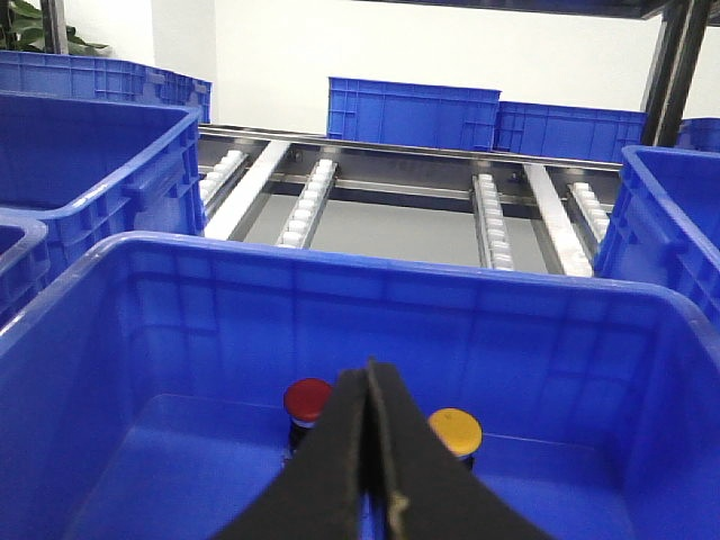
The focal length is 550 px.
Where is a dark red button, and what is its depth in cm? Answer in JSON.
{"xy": [306, 396], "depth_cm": 40.6}
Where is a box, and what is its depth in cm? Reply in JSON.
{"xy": [104, 190], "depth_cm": 49.6}
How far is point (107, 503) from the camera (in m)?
0.408
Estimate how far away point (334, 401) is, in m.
0.097
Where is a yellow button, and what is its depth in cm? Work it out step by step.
Location: (458, 430)
Edges: (442, 409), (475, 450)
Span in pixels = sqrt((475 - 442)^2 + (450 - 409)^2) = 53 px
True span: about 3.6 cm
Depth = focal length * true span / span in pixels = 550 * 3.6 / 53 = 37.4 cm
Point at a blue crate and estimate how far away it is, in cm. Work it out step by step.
Location: (371, 111)
Edges: (329, 108), (494, 121)
Span in pixels = sqrt((494 - 329)^2 + (121 - 108)^2) = 166 px
True span: about 42.6 cm
Depth = focal length * true span / span in pixels = 550 * 42.6 / 166 = 141.1 cm
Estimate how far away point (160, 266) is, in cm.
43.2
